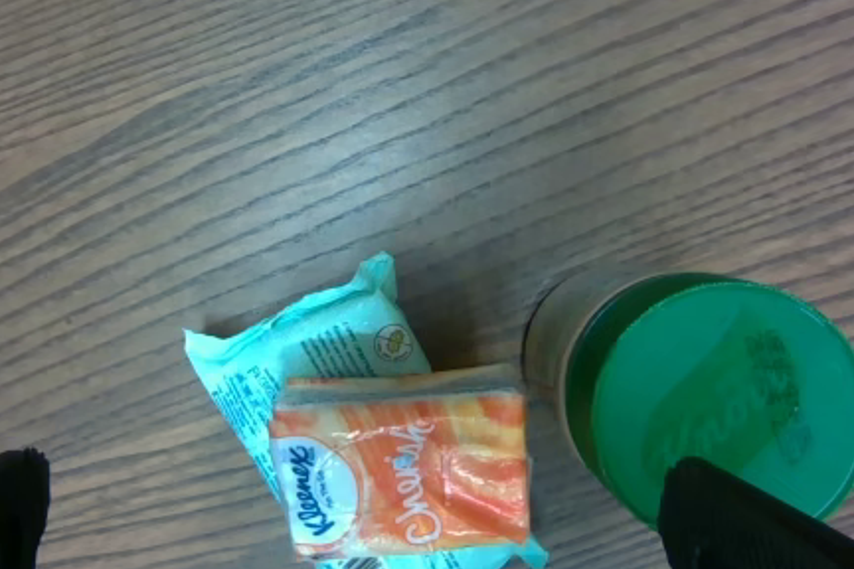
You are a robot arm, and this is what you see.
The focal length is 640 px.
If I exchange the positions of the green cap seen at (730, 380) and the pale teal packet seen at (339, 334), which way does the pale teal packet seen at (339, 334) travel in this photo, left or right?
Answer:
Right.
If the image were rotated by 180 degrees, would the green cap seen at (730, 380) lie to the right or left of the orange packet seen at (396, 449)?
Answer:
Left.
